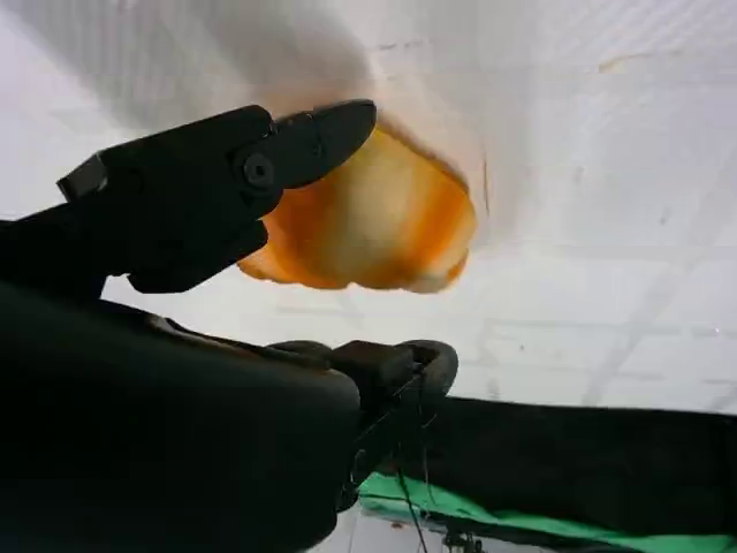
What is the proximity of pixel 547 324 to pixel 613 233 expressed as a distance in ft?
0.358

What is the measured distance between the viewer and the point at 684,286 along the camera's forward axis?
0.732 feet

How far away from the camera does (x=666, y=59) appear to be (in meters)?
0.121

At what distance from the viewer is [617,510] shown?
681 millimetres

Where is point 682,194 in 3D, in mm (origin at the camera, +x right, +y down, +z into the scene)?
(116, -32, 166)

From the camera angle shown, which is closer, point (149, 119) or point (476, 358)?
point (149, 119)

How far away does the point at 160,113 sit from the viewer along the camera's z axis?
0.557 feet

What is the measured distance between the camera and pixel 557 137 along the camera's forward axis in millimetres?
152

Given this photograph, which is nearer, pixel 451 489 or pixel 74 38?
pixel 74 38

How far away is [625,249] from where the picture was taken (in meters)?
0.204

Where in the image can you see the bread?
[379,219]

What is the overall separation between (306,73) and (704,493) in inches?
32.07

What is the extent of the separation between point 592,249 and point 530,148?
7.6 cm

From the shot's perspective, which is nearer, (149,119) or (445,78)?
(445,78)

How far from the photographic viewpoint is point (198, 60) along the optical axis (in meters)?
0.145

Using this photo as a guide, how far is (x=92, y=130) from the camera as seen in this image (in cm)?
18.6

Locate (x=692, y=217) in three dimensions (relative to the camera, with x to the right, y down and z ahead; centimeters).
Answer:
(12.8, -2.5, 17.6)

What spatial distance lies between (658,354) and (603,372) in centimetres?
5.7
